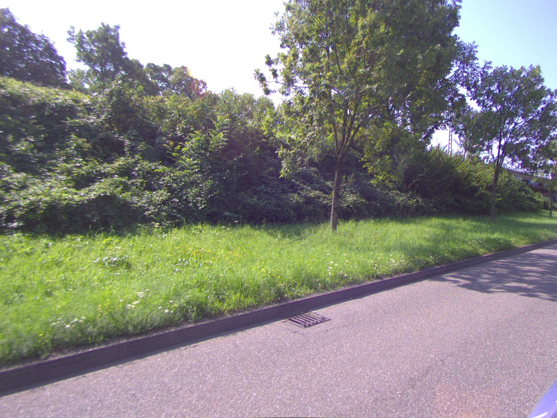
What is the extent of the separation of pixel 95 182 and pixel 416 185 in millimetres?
18397

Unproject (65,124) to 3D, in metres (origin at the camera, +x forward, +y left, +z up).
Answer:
(12.56, 7.51, 2.87)

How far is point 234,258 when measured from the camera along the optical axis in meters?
7.12

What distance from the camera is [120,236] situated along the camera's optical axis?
841cm

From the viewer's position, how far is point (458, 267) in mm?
8086

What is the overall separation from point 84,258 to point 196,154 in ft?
24.4

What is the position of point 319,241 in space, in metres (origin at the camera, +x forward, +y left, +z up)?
(9.78, -1.17, -0.90)

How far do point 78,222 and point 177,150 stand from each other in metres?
5.76

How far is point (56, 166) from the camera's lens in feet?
35.1

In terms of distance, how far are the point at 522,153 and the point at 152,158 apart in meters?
20.6

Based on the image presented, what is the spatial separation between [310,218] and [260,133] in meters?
6.77

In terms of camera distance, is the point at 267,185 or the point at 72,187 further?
the point at 267,185

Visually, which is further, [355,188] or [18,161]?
[355,188]

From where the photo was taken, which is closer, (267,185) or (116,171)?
(116,171)

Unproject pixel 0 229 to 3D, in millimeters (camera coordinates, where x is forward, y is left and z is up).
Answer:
(7805, 6048, -415)

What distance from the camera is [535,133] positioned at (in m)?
20.9

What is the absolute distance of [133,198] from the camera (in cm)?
981

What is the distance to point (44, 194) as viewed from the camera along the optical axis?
8423 millimetres

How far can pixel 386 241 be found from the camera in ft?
33.2

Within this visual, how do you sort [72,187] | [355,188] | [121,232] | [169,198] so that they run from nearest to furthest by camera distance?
1. [121,232]
2. [72,187]
3. [169,198]
4. [355,188]

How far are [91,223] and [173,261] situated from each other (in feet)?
11.9

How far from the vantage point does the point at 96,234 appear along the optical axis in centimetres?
823

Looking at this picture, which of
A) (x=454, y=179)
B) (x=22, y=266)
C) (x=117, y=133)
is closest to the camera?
(x=22, y=266)
